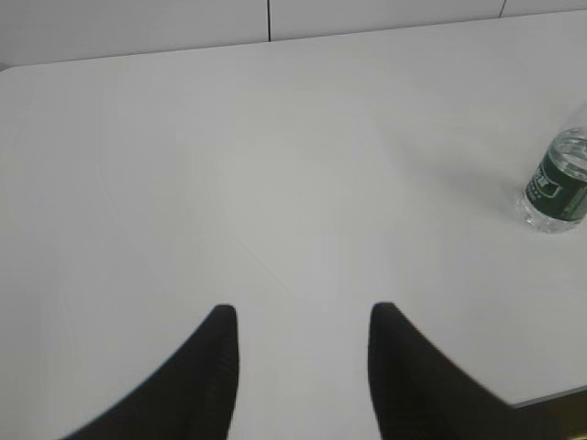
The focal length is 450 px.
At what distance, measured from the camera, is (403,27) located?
73.7cm

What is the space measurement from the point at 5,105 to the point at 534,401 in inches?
27.69

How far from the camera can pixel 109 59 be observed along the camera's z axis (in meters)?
0.703

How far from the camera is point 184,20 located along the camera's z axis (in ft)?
2.213

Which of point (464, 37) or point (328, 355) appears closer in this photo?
point (328, 355)

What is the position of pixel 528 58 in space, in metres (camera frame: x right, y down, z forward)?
(0.344, -0.215, 0.665)

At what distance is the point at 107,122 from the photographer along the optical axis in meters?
0.596

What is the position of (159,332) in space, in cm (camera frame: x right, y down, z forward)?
(-11.6, 11.0, 39.2)

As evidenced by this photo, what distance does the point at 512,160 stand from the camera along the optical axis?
20.55 inches

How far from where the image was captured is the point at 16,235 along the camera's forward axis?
47.0 centimetres

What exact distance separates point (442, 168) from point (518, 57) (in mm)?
280

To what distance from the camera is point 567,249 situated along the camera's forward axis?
1.437 feet

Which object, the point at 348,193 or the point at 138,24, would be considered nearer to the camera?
the point at 348,193

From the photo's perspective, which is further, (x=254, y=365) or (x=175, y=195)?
(x=175, y=195)

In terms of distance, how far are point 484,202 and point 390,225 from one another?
0.352 ft

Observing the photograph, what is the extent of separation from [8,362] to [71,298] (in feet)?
0.226

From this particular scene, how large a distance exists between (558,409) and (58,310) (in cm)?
41.9

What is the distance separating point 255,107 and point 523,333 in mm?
409

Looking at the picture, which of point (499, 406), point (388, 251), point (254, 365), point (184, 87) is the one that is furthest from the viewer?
point (184, 87)

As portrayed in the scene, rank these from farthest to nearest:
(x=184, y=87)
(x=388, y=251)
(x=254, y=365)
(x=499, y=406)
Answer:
1. (x=184, y=87)
2. (x=388, y=251)
3. (x=254, y=365)
4. (x=499, y=406)

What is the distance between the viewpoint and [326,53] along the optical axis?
695 millimetres

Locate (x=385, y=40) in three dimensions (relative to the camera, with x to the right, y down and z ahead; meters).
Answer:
(0.145, -0.259, 0.714)

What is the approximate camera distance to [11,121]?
1.975 feet
